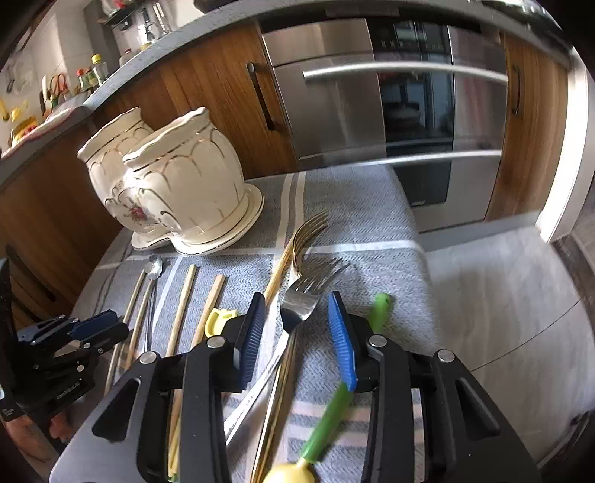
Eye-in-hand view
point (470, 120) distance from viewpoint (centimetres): 37.3
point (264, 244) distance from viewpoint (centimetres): 19.9
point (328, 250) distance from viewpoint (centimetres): 17.4
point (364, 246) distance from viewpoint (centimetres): 16.7
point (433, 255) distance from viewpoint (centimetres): 70.3
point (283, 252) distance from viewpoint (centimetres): 18.1
